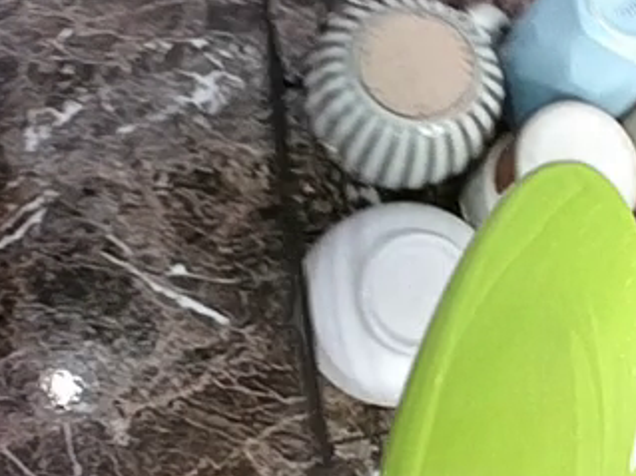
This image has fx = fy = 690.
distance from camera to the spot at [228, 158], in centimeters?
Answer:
40.8 cm
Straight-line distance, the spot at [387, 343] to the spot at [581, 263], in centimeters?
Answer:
17.7 cm
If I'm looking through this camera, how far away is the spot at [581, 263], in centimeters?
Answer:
14.5 cm
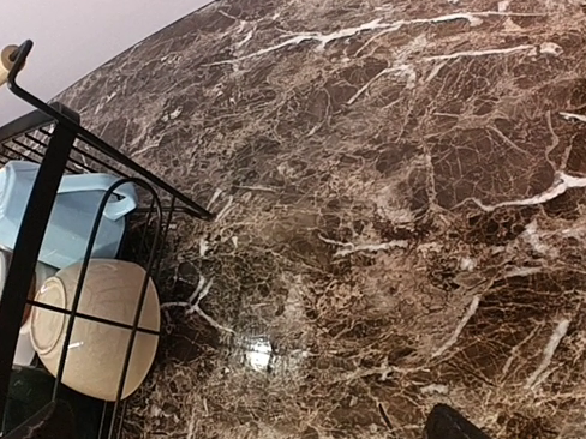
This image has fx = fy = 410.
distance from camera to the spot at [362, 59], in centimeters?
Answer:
31.1 cm
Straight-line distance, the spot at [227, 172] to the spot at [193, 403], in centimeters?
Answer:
18.6 cm
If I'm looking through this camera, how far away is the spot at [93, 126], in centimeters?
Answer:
49.0 cm
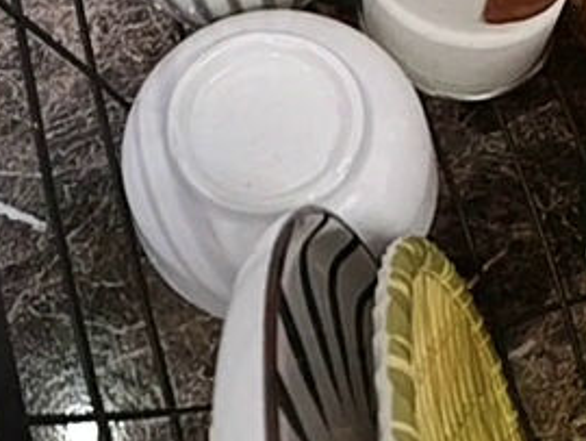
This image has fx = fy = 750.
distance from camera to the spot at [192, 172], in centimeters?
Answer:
21.4 cm
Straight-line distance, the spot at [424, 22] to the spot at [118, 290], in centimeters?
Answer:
15.8 cm
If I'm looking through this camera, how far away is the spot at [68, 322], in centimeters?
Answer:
29.1 cm
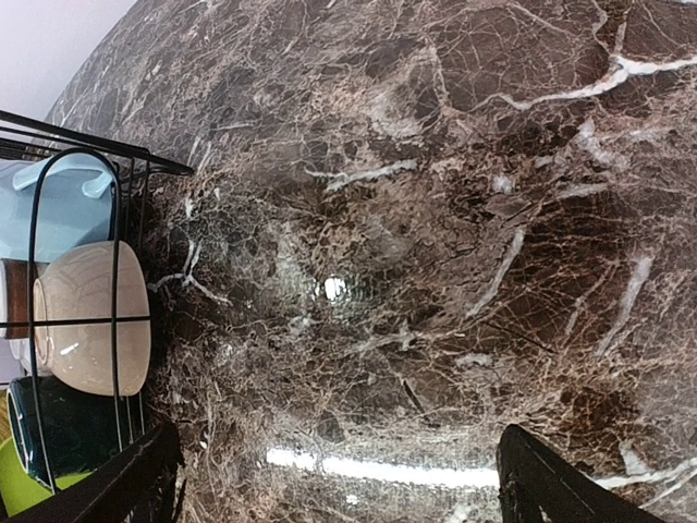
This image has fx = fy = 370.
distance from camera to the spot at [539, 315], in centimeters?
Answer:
12.9 cm
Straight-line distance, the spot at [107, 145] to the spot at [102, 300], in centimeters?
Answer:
9.1 cm
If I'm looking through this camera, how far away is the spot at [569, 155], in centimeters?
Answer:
12.4 cm
